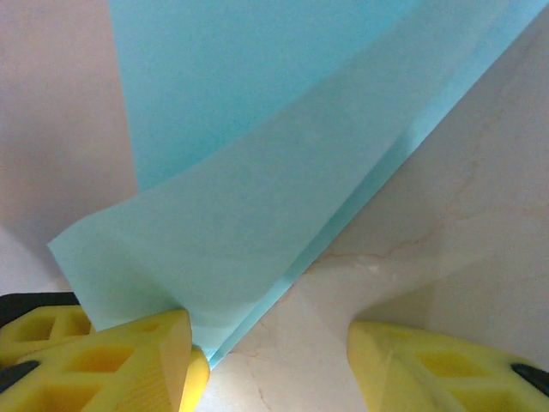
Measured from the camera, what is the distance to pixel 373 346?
0.262 feet

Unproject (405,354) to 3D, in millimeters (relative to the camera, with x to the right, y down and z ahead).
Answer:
(27, 30, 68)

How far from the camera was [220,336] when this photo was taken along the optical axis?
0.351ft

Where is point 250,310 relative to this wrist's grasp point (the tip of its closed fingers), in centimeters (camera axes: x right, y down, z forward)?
(-0.8, -0.2, 0.7)

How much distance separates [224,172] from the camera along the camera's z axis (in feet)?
0.268

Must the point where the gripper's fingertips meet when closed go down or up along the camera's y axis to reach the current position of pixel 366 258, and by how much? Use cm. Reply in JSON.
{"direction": "up", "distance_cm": 2.1}

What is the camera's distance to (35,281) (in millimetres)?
173

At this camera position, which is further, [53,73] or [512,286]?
[53,73]

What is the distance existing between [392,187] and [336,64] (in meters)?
0.027

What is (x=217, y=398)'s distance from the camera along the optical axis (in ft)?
0.448

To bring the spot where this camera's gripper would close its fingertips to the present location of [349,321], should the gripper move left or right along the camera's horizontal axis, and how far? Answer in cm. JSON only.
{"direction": "right", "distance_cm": 1.9}

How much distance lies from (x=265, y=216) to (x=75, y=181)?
7.9 cm

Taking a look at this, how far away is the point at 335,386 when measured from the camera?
0.332 feet

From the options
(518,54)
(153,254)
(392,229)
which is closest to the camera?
(518,54)

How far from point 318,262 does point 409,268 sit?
22mm

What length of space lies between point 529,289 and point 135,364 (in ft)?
0.254

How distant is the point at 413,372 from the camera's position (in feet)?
0.203

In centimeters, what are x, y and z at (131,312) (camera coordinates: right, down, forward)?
(-4.1, 3.1, 9.8)

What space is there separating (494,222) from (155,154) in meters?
0.084

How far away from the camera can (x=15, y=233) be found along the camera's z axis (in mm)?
161

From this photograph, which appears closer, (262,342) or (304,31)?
(304,31)

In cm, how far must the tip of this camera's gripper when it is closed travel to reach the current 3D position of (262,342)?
1.9

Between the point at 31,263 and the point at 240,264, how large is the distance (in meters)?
0.136

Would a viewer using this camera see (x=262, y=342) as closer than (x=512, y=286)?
No

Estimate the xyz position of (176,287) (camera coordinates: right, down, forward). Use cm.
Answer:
(-2.7, 2.3, 9.5)

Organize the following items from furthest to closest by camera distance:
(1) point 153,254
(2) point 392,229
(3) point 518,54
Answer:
(1) point 153,254, (2) point 392,229, (3) point 518,54

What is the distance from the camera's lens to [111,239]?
0.097 meters
